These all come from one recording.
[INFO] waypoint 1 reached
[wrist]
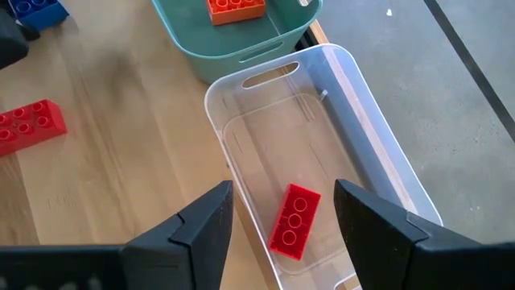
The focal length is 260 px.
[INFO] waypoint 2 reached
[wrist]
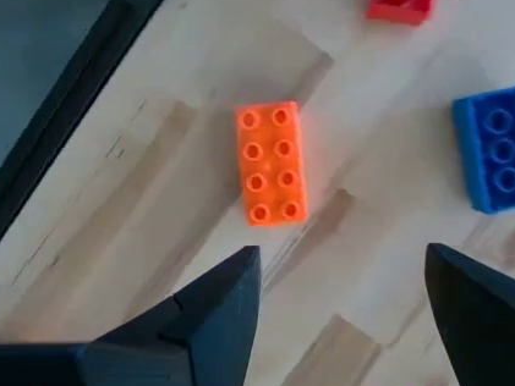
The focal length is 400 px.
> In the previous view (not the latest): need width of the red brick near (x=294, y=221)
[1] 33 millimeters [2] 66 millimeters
1
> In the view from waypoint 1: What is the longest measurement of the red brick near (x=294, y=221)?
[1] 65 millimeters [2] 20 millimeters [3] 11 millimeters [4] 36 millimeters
1
